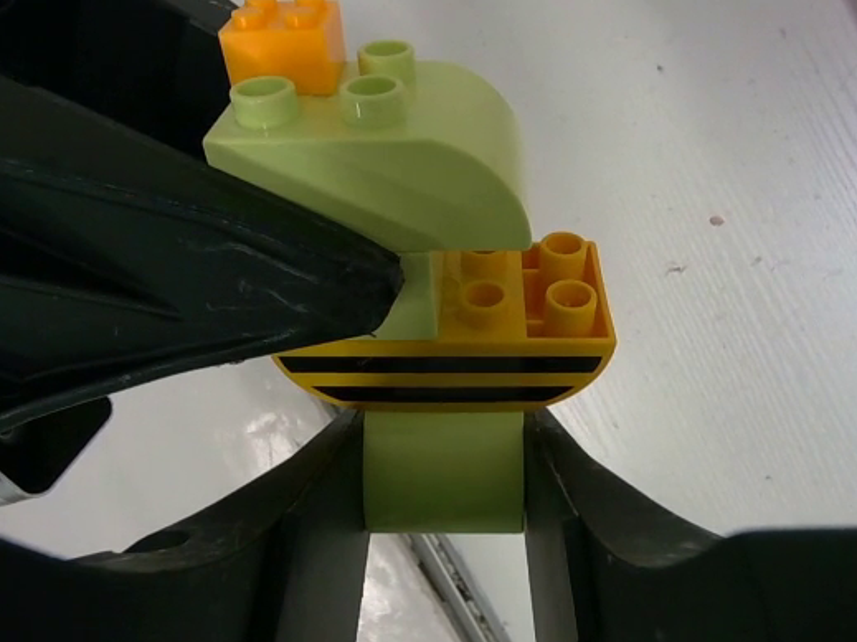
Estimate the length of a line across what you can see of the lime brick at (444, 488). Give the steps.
True size ≈ 2.5 cm
Opposite edges: (444, 413), (444, 532)
Size in pixels = 532 − 413 = 119 px
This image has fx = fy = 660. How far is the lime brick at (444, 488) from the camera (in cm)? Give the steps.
Distance = focal length × true size ÷ size in pixels = 660 × 2.5 ÷ 119 = 13.9 cm
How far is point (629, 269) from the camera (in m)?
0.306
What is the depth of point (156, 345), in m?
0.103
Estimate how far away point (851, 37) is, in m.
0.252
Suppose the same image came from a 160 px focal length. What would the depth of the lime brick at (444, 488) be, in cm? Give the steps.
Distance = focal length × true size ÷ size in pixels = 160 × 2.5 ÷ 119 = 3.4 cm
